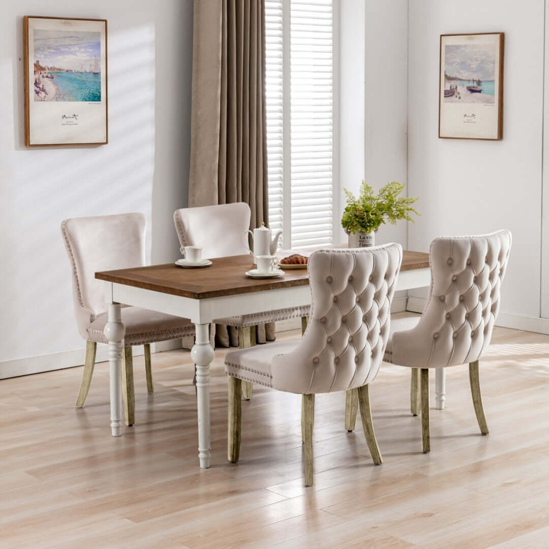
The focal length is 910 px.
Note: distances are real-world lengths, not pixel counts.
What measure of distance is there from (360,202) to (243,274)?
2.35 ft

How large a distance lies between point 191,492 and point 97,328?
4.01 feet

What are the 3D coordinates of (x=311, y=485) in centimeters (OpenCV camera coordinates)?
(14, 81, 349)

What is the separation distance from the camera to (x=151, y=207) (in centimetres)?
559

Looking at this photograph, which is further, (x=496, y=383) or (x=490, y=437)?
(x=496, y=383)

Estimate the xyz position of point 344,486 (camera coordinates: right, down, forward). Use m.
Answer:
(0.27, 0.81, 3.48)

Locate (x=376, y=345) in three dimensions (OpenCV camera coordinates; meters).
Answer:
(0.40, 0.28, 3.58)

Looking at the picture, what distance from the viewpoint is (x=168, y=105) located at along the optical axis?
5590 millimetres

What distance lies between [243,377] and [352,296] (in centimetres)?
61

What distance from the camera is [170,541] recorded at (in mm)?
2994

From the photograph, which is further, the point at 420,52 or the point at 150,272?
the point at 420,52

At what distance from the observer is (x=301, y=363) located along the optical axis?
3.41 m

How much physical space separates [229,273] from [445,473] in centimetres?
124

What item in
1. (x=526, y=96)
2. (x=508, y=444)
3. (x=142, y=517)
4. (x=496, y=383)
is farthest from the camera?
(x=526, y=96)

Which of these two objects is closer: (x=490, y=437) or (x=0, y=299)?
(x=490, y=437)

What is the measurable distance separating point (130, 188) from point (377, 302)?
241cm

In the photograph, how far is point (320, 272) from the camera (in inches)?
130

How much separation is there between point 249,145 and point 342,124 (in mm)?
1131

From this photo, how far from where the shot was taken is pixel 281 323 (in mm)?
6324

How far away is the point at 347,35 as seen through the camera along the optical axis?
6.56 metres

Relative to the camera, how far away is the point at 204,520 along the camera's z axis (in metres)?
3.16

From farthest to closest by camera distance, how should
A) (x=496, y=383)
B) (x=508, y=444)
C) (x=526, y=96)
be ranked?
(x=526, y=96), (x=496, y=383), (x=508, y=444)

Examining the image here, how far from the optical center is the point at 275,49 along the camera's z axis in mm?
6145
